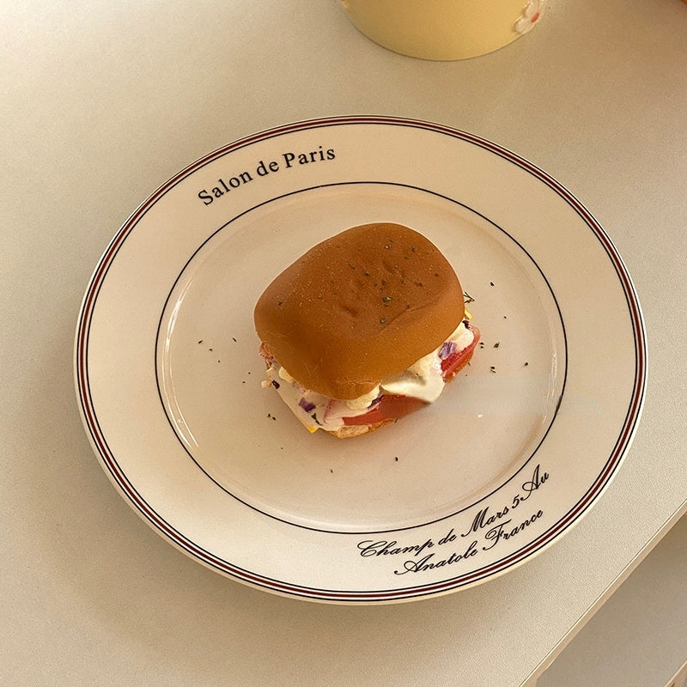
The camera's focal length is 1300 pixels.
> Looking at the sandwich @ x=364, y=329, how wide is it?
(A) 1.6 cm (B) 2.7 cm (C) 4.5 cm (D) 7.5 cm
D
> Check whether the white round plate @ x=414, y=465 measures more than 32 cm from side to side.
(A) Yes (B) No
B
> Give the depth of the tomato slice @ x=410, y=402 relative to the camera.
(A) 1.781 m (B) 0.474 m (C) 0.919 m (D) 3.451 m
B
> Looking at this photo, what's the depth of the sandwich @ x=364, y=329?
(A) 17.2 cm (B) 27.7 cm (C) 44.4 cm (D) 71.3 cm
C
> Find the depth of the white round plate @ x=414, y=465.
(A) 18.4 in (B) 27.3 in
A
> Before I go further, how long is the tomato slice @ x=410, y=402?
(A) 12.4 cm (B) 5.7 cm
B
